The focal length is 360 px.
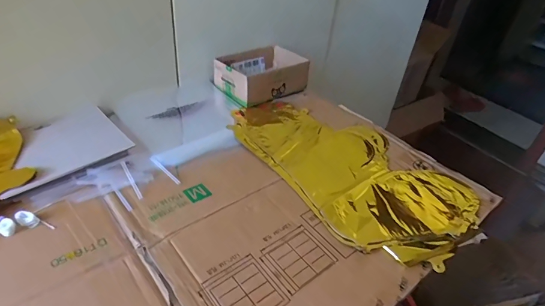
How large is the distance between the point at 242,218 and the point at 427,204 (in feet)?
0.975

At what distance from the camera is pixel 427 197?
0.587 meters

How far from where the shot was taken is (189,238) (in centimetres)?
47.8

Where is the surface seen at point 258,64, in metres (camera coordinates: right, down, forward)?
(-0.035, -0.220, 0.890)

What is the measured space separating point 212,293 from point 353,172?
0.331 metres

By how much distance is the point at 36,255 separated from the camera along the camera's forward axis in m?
0.440

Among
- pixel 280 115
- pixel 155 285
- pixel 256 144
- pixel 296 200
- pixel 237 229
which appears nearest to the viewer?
pixel 155 285

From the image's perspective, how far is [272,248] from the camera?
1.574 ft

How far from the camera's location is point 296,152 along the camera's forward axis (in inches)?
25.09

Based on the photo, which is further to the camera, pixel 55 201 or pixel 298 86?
pixel 298 86

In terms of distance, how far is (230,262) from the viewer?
1.498 feet

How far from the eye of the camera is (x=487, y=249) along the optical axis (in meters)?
0.823

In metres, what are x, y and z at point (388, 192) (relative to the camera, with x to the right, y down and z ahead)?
(0.188, 0.065, 0.579)

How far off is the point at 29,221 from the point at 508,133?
8.952 feet

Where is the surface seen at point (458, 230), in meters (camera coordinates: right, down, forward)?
(0.282, 0.117, 0.543)

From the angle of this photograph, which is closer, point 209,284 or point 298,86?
point 209,284

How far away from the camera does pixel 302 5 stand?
1.169 m

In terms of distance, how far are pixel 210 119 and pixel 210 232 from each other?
44.9 cm

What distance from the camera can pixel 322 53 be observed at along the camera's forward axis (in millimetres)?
1260

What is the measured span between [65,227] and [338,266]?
1.207ft

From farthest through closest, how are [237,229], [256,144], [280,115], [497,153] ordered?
[497,153] > [280,115] > [256,144] > [237,229]

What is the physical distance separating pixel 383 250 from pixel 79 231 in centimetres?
41.2
